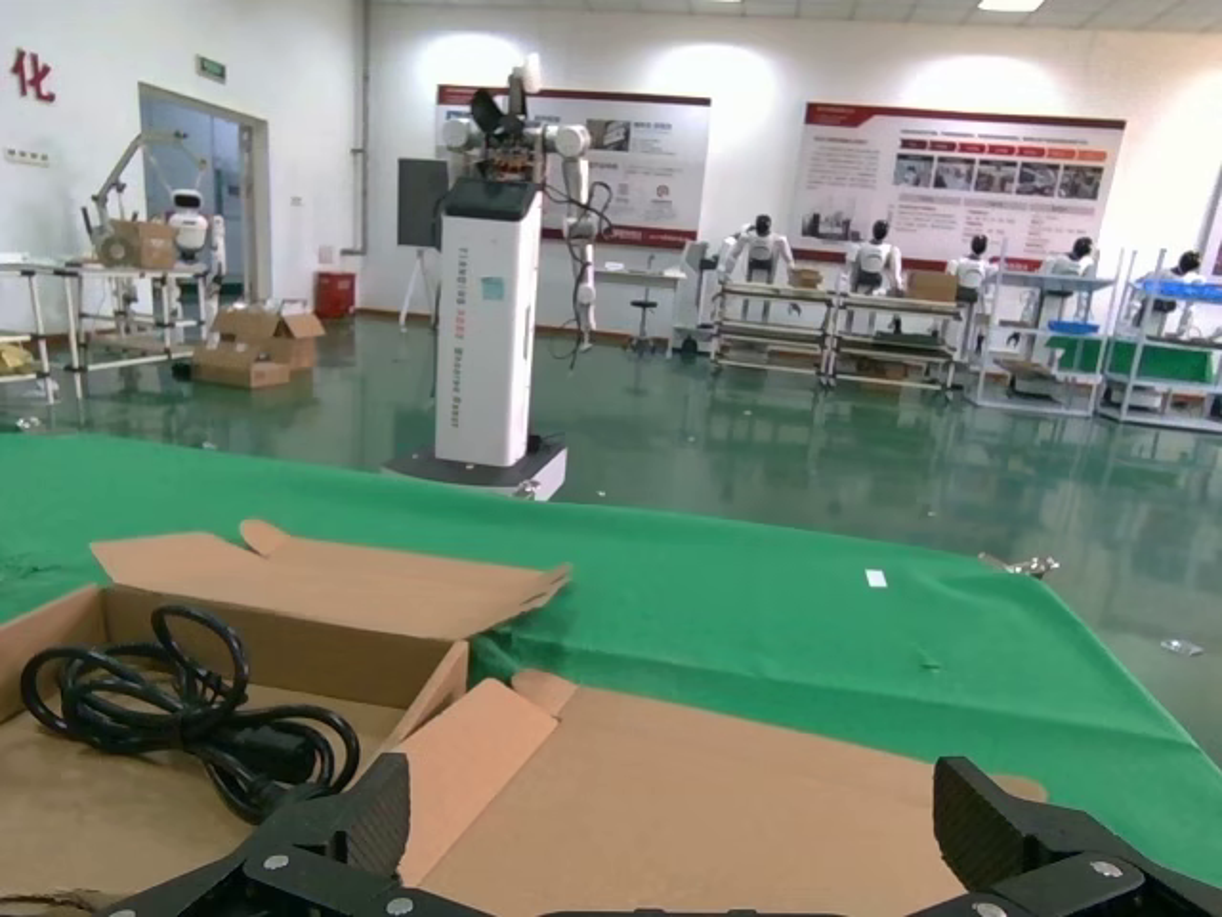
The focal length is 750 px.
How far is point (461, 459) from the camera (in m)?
2.622
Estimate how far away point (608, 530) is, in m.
0.767
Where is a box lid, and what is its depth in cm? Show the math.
Location: (409, 593)
Endpoints: (96, 542), (531, 608)
Span in pixels = sqrt((531 - 96)**2 + (608 - 542)**2) = 440 px
Real span ~ 30.7 cm
Depth = focal length * real span / span in pixels = 750 * 30.7 / 440 = 52.3 cm
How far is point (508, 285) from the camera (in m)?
2.459
